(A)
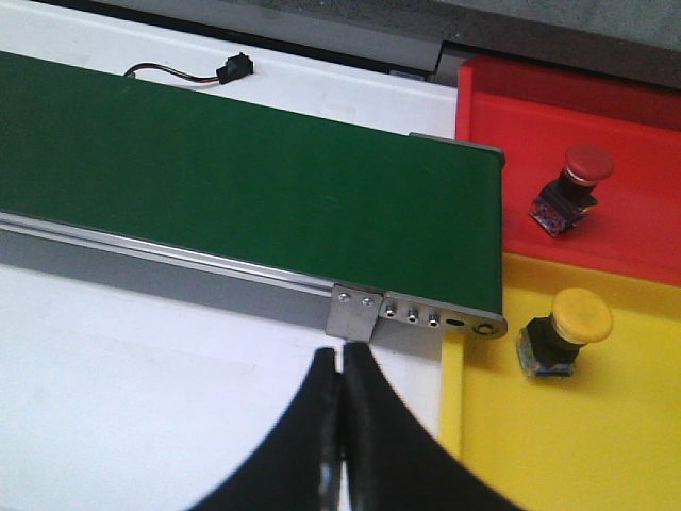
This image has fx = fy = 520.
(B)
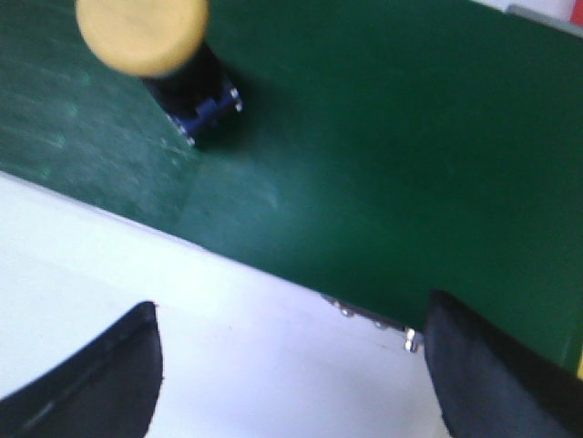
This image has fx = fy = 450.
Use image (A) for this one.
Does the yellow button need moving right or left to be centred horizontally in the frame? left
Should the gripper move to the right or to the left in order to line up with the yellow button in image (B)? left
